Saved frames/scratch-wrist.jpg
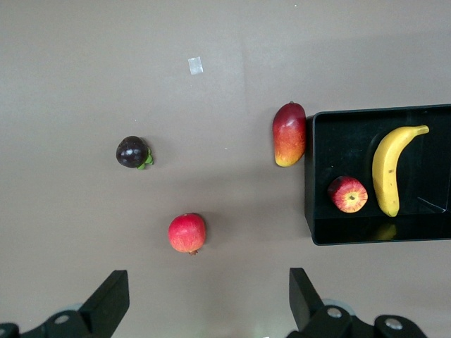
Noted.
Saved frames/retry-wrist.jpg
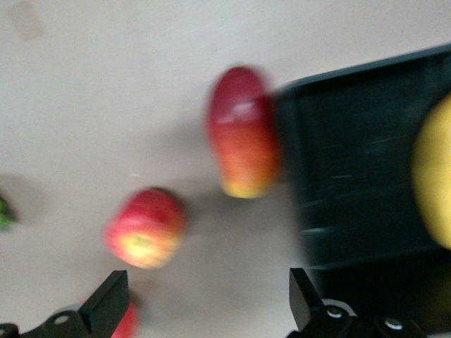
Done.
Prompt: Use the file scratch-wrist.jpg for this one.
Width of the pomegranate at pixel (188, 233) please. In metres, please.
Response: Close to 0.076 m.

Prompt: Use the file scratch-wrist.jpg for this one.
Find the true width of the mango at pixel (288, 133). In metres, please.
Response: Maybe 0.059 m.

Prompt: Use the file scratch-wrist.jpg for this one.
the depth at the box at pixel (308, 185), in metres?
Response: 0.521 m from the camera.

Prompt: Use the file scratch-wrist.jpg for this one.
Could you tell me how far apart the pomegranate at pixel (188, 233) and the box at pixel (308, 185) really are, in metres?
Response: Around 0.252 m.

